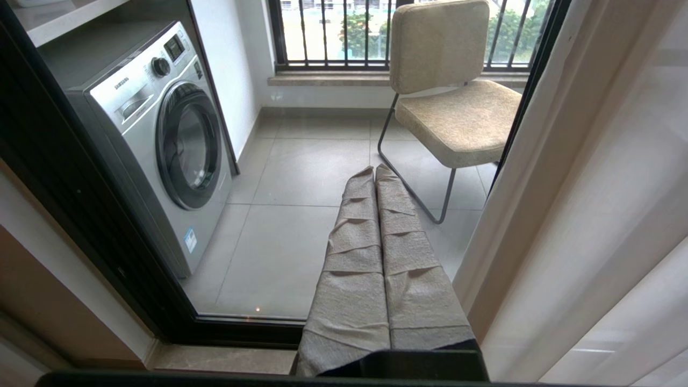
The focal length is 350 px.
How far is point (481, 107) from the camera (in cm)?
157.6
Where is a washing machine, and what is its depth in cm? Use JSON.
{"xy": [125, 66], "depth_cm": 97.5}
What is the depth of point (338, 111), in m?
2.172
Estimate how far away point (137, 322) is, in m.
1.065
